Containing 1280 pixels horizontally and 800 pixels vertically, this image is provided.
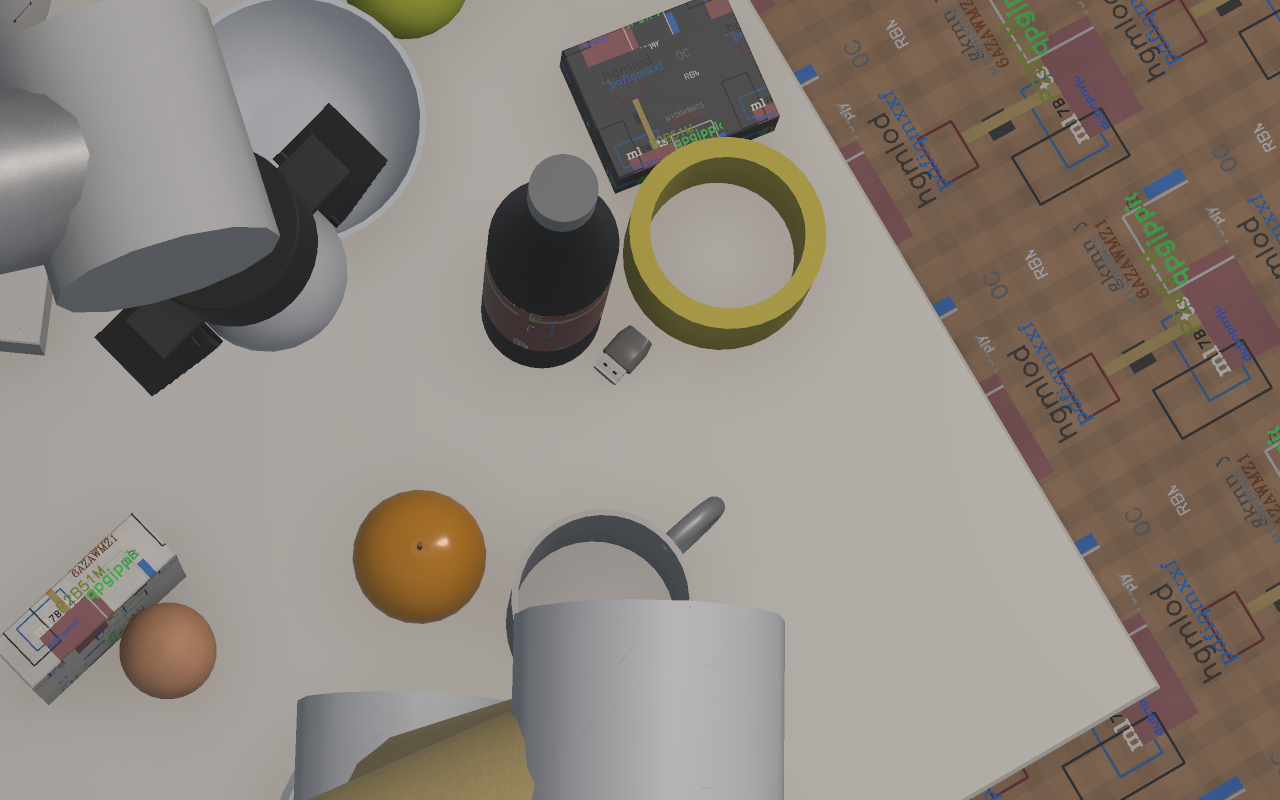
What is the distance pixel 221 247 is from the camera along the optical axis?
1119mm

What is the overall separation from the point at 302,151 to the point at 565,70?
335mm

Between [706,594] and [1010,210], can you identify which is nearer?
[706,594]

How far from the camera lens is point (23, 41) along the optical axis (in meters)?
1.105

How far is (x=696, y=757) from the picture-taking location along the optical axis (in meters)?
1.039

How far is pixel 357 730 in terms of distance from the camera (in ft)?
4.373

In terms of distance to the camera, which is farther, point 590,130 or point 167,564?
point 590,130

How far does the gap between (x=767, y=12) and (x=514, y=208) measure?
113.8 centimetres

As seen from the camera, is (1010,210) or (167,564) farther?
(1010,210)

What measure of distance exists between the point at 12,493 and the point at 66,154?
19.43 inches

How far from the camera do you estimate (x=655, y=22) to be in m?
1.595

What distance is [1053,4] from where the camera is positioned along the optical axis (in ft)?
8.378

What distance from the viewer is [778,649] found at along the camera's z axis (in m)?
1.072

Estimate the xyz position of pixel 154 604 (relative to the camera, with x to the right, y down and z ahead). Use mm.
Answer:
(-234, 99, 1543)

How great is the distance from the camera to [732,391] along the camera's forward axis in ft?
5.214

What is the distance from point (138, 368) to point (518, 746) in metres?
0.305

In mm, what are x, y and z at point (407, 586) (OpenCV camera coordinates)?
(-109, 88, 1504)
